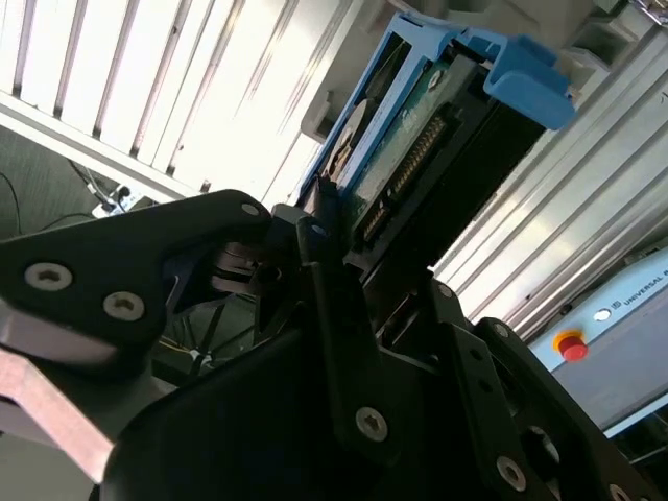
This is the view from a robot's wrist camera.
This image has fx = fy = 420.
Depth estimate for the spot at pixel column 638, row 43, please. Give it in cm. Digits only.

35.9

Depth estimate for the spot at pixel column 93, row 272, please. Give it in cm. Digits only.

7.0

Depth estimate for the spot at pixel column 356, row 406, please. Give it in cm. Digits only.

6.7

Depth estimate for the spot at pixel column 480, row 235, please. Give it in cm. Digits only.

46.8

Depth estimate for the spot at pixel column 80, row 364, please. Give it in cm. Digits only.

6.3

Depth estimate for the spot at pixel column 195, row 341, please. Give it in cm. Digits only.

140.2

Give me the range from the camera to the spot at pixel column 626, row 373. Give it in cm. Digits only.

52.4

